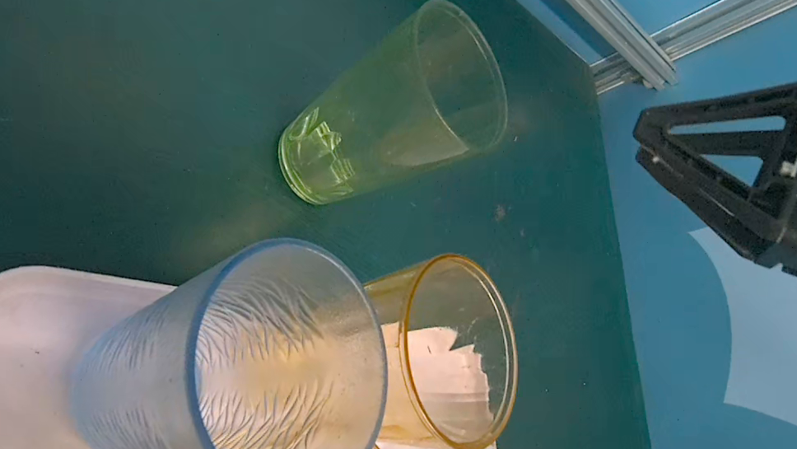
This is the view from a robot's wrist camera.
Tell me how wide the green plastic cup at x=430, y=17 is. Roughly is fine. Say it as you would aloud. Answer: seven centimetres
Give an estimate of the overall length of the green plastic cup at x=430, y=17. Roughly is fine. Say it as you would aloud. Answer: fifteen centimetres
